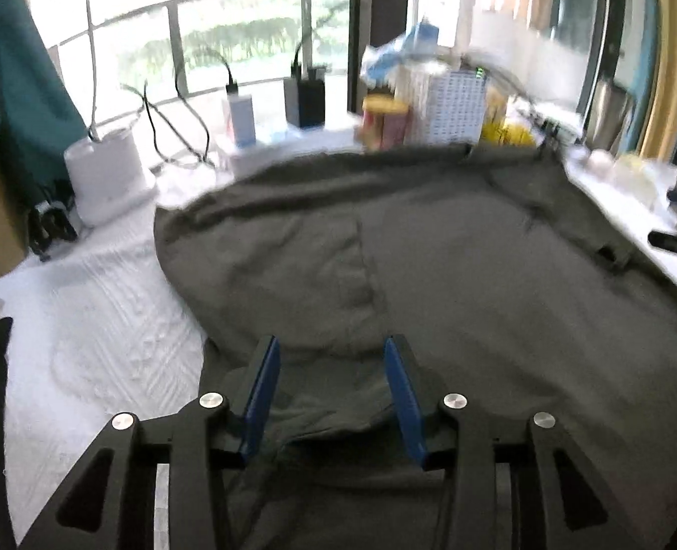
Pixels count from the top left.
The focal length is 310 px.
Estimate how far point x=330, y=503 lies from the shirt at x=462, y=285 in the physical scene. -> 165 mm
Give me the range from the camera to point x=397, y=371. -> 96 mm
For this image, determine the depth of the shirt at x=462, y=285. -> 210 mm
